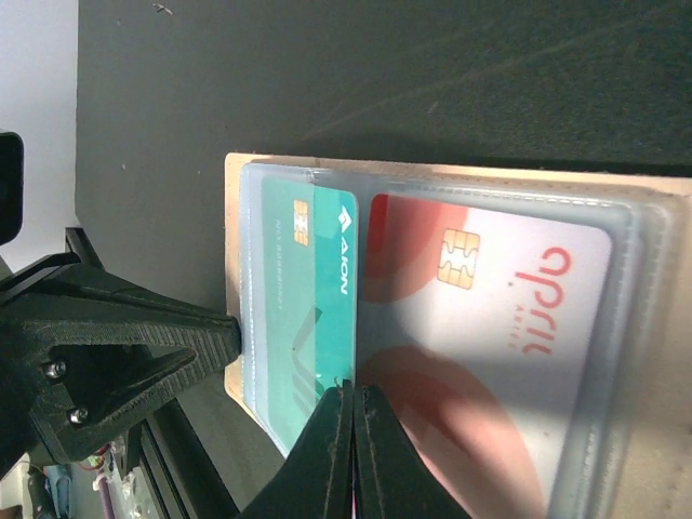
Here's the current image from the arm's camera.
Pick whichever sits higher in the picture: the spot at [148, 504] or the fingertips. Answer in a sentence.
In the picture, the fingertips appear higher than the spot at [148, 504].
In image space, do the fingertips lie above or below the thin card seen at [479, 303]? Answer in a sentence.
In the 2D image, the fingertips are below the thin card seen at [479, 303].
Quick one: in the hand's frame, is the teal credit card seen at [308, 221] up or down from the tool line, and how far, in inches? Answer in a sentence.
In the tool frame, the vertical correction needed to align with the teal credit card seen at [308, 221] is 1.2 in up.
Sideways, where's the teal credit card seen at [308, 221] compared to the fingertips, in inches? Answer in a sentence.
In the left-right direction, the teal credit card seen at [308, 221] is displaced from the claw by 0.5 in left.
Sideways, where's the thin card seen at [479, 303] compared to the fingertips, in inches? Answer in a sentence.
In the left-right direction, the thin card seen at [479, 303] is displaced from the claw by 1.0 in right.
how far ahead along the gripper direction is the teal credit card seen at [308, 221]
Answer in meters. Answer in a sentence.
The gripper's remaining advance to be level with the teal credit card seen at [308, 221] is 0.036 m.
